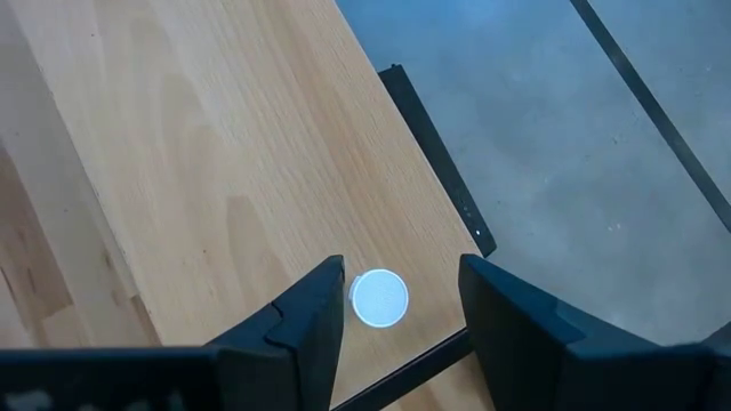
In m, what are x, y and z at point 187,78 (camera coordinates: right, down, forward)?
(-0.122, -0.084, 0.243)

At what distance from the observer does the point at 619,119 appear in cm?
141.0

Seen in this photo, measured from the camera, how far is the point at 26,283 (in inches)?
13.35

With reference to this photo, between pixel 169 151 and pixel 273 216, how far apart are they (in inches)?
3.07

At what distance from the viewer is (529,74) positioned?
139.5cm

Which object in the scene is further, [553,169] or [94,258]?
[553,169]

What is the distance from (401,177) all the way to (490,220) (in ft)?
3.58

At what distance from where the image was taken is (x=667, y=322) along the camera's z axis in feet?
4.21

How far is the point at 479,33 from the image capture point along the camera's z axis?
1.41m

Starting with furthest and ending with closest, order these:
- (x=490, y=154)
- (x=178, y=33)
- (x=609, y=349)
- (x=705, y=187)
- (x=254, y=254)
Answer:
1. (x=705, y=187)
2. (x=490, y=154)
3. (x=178, y=33)
4. (x=254, y=254)
5. (x=609, y=349)

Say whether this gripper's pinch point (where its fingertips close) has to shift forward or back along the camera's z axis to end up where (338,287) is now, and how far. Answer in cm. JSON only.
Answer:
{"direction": "back", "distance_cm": 2.1}

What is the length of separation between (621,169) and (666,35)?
2.139 ft

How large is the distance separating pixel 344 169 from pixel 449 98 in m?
1.19

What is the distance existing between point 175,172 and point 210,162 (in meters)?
0.02

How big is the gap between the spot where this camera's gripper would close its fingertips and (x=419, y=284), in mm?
130

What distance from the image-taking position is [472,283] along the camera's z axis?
0.314ft

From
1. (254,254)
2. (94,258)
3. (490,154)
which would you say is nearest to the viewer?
(254,254)

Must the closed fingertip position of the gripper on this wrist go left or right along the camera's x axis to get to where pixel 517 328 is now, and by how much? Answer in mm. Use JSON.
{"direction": "right", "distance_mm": 18}

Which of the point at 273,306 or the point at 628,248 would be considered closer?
the point at 273,306

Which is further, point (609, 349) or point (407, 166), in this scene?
point (407, 166)

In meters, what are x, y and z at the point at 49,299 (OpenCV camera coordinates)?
(-0.299, 0.087, 0.338)

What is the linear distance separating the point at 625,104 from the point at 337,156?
1590 mm

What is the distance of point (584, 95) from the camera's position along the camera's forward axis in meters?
1.41

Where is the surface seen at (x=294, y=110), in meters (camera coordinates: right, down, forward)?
(-0.053, -0.064, 0.246)

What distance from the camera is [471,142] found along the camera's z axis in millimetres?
1313

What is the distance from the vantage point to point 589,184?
1341 millimetres

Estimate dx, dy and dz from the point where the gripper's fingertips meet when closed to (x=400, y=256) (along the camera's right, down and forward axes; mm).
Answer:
(6, 14, 127)
